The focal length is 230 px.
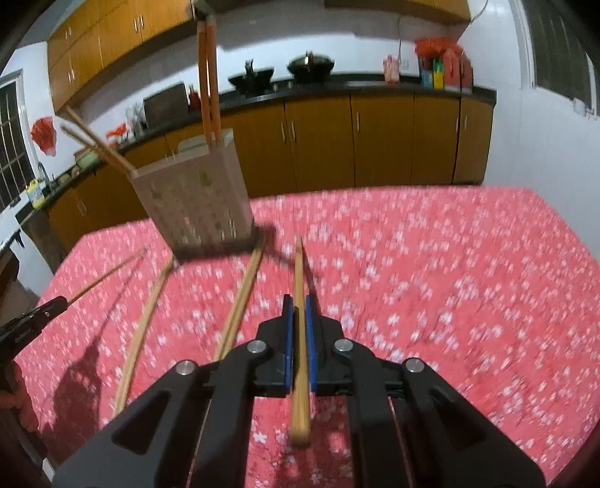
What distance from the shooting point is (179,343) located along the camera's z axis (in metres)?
0.201

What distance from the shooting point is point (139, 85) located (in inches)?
50.44

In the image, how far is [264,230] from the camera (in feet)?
1.080

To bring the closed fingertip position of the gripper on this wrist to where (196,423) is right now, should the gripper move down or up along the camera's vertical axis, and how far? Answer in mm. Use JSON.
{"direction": "down", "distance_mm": 20}

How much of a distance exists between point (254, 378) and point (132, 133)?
2301mm

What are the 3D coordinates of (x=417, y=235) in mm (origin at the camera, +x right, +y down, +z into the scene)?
(158, -12, 280)

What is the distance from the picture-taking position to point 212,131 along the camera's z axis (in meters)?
0.192

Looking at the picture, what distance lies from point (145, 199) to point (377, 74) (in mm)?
1939

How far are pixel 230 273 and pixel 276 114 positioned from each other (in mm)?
1169

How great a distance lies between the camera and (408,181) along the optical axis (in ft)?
4.778

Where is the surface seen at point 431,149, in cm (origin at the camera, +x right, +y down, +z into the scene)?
(90.3, -64.7, 129.0)

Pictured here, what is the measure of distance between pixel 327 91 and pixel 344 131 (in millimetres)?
269

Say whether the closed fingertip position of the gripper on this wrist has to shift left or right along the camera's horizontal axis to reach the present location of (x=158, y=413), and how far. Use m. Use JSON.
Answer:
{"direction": "left", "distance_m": 0.045}

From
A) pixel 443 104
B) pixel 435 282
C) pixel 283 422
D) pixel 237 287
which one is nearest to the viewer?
pixel 283 422

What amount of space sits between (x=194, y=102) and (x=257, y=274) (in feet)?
5.984

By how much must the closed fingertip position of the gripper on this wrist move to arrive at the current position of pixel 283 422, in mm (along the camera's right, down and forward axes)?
(-13, 99, 9)

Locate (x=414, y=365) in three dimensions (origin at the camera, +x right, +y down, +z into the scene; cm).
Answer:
(4.0, 4.2, 6.5)

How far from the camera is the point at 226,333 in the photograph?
204mm

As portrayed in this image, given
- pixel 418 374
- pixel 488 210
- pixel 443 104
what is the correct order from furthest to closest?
pixel 443 104 > pixel 488 210 > pixel 418 374

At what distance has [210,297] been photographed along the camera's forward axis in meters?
0.246

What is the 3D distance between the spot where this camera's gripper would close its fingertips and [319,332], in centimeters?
4.2

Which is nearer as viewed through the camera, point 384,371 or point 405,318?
point 384,371

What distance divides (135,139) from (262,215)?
5.213 ft

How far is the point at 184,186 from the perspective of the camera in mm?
229

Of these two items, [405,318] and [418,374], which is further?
[405,318]

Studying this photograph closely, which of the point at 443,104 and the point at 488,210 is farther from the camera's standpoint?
the point at 443,104

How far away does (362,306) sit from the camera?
0.700ft
